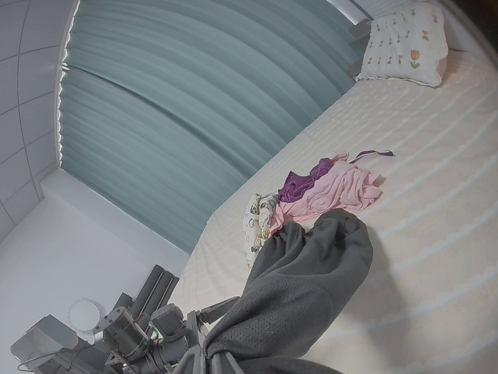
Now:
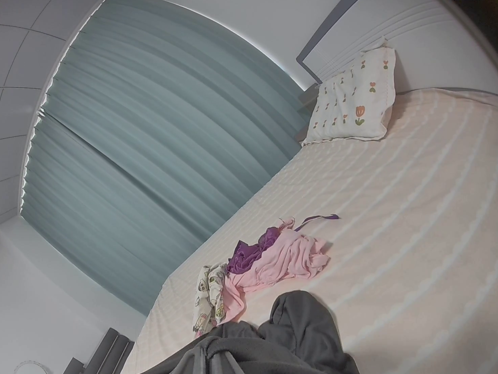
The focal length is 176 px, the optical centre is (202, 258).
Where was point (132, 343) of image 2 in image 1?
[176, 278]
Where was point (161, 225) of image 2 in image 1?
[204, 162]
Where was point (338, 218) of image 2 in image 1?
[392, 155]
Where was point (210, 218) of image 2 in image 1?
[256, 154]
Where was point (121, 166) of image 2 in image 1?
[158, 104]
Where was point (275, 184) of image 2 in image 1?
[327, 118]
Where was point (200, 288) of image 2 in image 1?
[252, 211]
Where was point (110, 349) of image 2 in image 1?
[156, 284]
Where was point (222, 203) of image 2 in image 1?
[270, 138]
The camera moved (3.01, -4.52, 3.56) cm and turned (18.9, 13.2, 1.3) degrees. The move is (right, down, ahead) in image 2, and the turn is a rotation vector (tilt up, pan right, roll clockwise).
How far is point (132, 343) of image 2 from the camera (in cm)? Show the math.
Match in image 1: (176, 278)
Lens distortion: too large to triangulate
Depth by eye ≈ 232.0 cm
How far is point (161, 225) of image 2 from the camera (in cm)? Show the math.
Match in image 1: (204, 162)
Lens distortion: too large to triangulate
Depth by eye ≈ 178.4 cm
